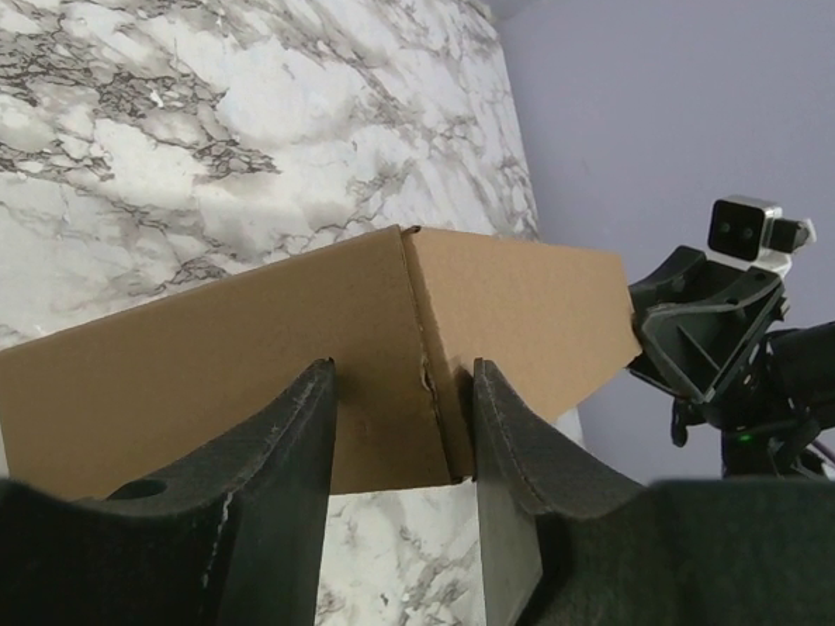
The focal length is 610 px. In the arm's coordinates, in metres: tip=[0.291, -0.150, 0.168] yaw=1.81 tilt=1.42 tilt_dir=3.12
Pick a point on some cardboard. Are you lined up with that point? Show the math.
Cardboard: pixel (401, 303)
Going straight down, the gripper lands at: (400, 372)
Offset right in the picture ≈ -0.004 m
Offset up in the picture ≈ 0.017 m
Picture right, in the arm's axes = (cos(yaw), sin(yaw)) = (cos(1.81), sin(1.81)) = (-0.237, 0.972)
Picture up, in the arm's axes = (-sin(yaw), cos(yaw)) = (-0.972, -0.237)
Move = offset right × picture right + offset up × picture up = -0.004 × (-0.237, 0.972) + 0.017 × (-0.972, -0.237) = (-0.016, -0.008) m
Goal = tip + move = (0.291, -0.150) + (-0.016, -0.008) = (0.275, -0.158) m
Length of the move = √((-0.016)² + (-0.008)²) = 0.018 m
Lined up (within 0.02 m)? 0.018 < 0.02, so yes
